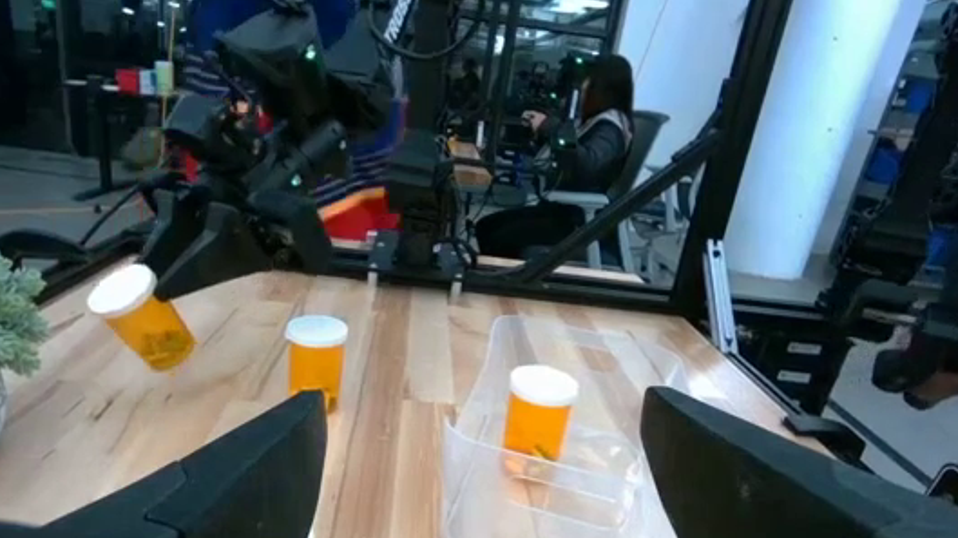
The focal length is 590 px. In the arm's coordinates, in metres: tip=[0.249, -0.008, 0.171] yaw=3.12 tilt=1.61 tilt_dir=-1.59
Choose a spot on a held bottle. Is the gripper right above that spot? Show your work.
Held bottle: at (143, 321)
Spot straight below the gripper: below the image
Gap right in the image ≈ -0.198 m
Gap up in the image ≈ 0.276 m
Image right, in the arm's axes = (cos(yaw), sin(yaw)) = (cos(3.12), sin(3.12)) = (-1.000, 0.022)
Image up, in the arm's axes = (-sin(yaw), cos(yaw)) = (-0.022, -1.000)
Move = gap right × image right + gap up × image up = -0.198 × (-1.000, 0.022) + 0.276 × (-0.022, -1.000) = (0.192, -0.280) m
Target = tip + move = (0.249, -0.008) + (0.192, -0.280) = (0.441, -0.288) m
Distance to move = √(0.192² + (-0.280)²) = 0.340 m
Lined up (within 0.02 m)? 0.340 ≥ 0.02, so no
